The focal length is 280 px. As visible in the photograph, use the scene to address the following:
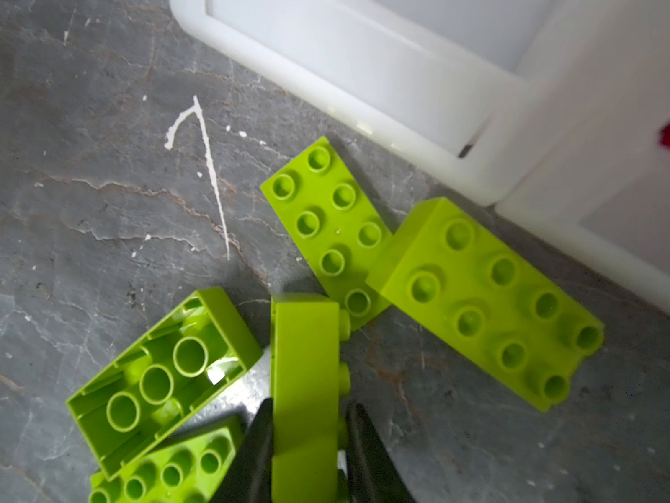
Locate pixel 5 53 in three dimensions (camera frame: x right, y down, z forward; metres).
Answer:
(-0.165, -0.093, 0.128)

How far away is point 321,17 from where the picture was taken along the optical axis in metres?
0.077

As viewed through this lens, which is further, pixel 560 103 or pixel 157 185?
pixel 157 185

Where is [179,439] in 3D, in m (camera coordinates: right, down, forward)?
(-0.063, 0.071, 0.108)

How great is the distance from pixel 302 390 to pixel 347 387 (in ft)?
0.049

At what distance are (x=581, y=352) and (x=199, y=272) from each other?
0.133 meters

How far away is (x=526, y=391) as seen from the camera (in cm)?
8.7

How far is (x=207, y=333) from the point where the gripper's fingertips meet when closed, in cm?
4.4

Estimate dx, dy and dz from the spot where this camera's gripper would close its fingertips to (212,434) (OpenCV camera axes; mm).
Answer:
(-39, 16, 11)

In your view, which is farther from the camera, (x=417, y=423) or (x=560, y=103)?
(x=417, y=423)

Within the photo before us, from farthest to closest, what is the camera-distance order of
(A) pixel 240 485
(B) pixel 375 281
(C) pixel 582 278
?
(C) pixel 582 278, (B) pixel 375 281, (A) pixel 240 485

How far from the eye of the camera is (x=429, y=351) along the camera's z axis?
11.1cm

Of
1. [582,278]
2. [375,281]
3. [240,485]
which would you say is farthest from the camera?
[582,278]

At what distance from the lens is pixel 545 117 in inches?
2.62

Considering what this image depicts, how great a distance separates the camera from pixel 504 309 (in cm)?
8.4

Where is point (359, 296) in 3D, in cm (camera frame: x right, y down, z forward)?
(0.8, 1.5, 10.3)

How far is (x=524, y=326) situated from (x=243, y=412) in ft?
0.348

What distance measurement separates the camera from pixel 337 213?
105mm

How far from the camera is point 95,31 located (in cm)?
12.6

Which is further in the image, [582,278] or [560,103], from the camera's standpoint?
[582,278]

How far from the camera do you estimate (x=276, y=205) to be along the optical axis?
0.346ft

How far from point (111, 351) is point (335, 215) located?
11.4 centimetres

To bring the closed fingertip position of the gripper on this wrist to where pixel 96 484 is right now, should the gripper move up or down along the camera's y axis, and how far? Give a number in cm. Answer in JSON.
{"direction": "down", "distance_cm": 3.7}

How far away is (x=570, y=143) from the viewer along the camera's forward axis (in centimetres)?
6.7

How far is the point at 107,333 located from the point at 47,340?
3.1 centimetres

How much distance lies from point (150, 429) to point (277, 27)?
135 mm

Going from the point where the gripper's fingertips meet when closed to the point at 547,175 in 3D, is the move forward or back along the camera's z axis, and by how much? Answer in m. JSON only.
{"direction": "back", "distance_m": 0.021}
